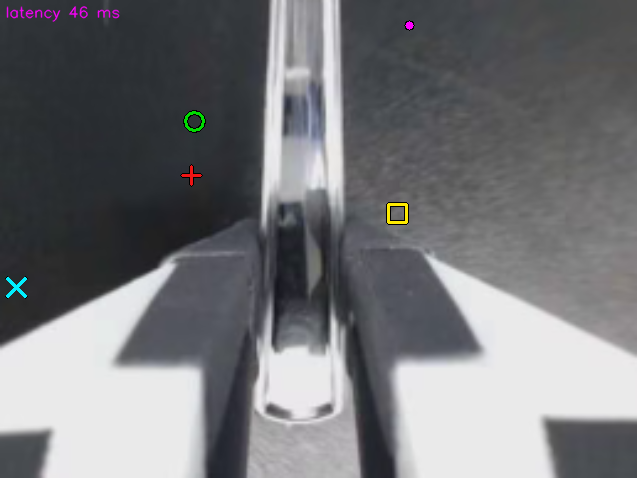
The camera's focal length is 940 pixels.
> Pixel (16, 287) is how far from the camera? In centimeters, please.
18.7 cm
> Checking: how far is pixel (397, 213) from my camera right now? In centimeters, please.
20.6 cm
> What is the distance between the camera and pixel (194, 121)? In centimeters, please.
19.3 cm
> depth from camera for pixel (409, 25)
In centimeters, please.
20.3 cm
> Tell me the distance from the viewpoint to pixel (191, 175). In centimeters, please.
19.4 cm
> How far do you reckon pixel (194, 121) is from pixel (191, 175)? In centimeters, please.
1.1 cm
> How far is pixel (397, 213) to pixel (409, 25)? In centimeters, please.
4.1 cm
